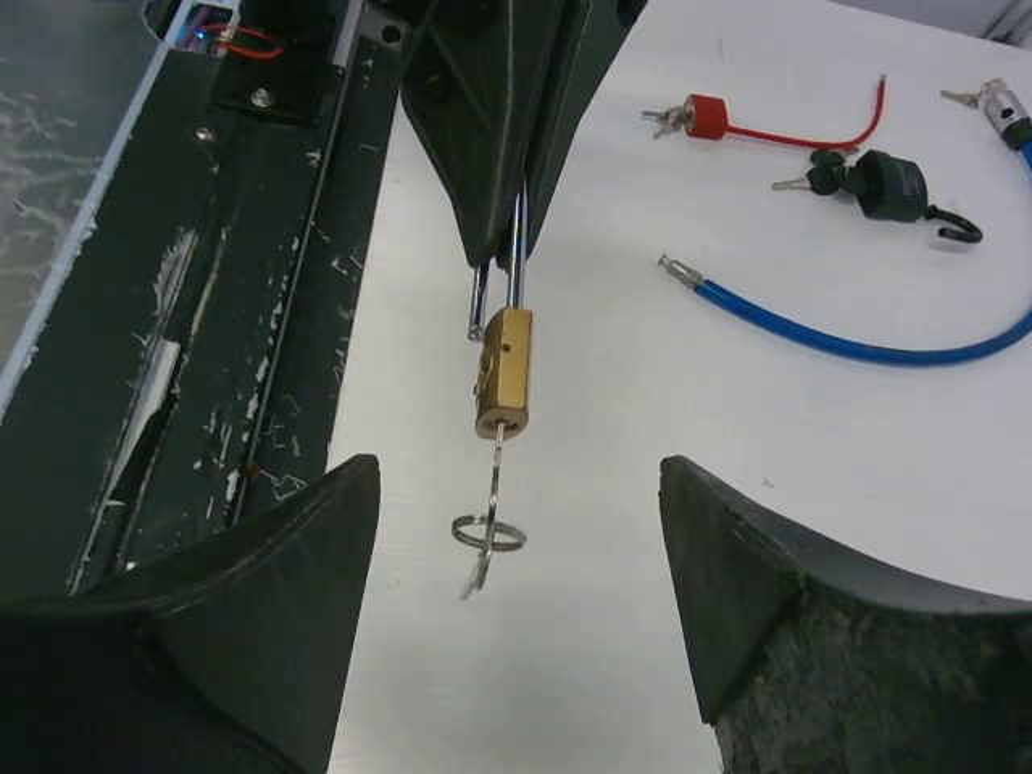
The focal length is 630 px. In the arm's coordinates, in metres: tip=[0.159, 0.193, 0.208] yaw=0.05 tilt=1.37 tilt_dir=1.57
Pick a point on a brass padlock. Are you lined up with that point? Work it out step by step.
Brass padlock: pixel (503, 379)
Going straight down, the gripper lands at: (442, 610)
Gap right in the image ≈ -0.005 m (as if seen from straight overhead; perspective puts the point's pixel right of the landing spot)
Gap up in the image ≈ 0.018 m
Image right, in the arm's axes = (cos(yaw), sin(yaw)) = (cos(0.05), sin(0.05)) = (0.999, 0.050)
Image up, in the arm's axes = (-sin(yaw), cos(yaw)) = (-0.050, 0.999)
Move = gap right × image right + gap up × image up = -0.005 × (0.999, 0.050) + 0.018 × (-0.050, 0.999) = (-0.006, 0.018) m
New position = tip + move = (0.159, 0.193) + (-0.006, 0.018) = (0.153, 0.211) m
Distance to move = √((-0.006)² + 0.018²) = 0.019 m
Lined up (within 0.02 m)? 0.019 < 0.02, so yes
